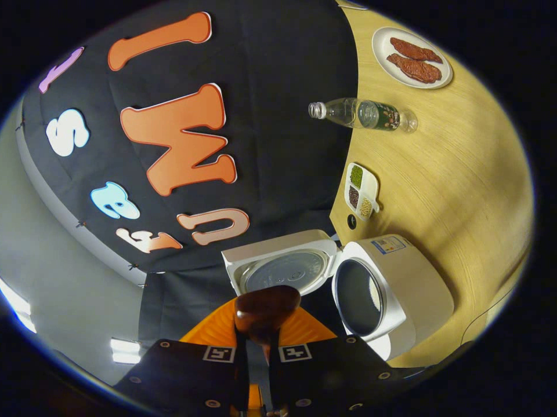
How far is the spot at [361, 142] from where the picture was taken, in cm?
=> 50.7 centimetres.
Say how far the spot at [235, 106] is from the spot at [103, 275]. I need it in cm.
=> 178.2 centimetres.
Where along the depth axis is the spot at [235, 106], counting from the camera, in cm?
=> 42.9 centimetres.
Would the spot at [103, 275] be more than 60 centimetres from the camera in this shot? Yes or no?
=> Yes.
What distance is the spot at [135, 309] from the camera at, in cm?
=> 122.0 centimetres.
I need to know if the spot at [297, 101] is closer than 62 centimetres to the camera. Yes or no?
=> Yes.
